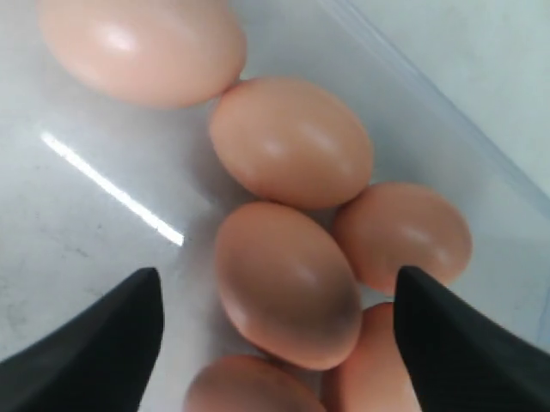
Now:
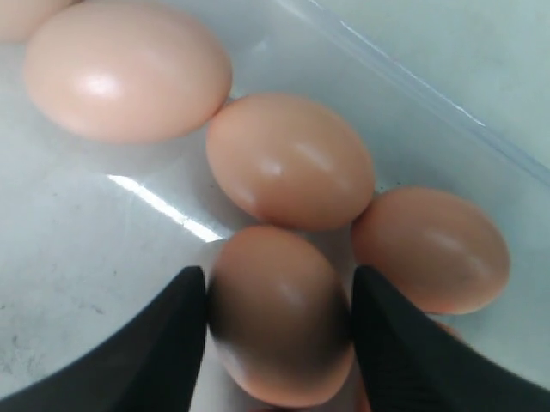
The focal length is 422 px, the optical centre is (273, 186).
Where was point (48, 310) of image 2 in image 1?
[29, 253]
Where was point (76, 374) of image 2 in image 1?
on the gripper
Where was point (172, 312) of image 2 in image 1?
on the gripper
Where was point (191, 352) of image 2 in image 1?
on the gripper
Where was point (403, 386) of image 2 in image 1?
on the gripper
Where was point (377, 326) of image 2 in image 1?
on the gripper
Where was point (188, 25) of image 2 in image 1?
out of view
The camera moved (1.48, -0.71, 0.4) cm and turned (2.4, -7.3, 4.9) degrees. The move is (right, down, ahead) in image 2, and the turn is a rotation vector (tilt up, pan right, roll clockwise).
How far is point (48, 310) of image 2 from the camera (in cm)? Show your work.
Same point in image 1: (29, 253)
Lens distortion: small
With the camera's turn undone = (29, 253) rotated by (-2.4, 7.3, -4.9) degrees = (101, 284)
Parallax in x = 101 - 48 = 53 px
Pixels from centre = 101 - 273 = -172 px
Depth = (focal length · move right - pixels from centre · move ahead) / parallax = (422 · 1.48 - (-172) · 0.4) / 53 = (624.56 - (-68.8)) / 53 = 693.36 / 53 = 13.1 cm
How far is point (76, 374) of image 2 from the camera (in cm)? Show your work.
Same point in image 1: it moves with the camera, so can't triangulate
Depth by eye ≈ 6.9 cm
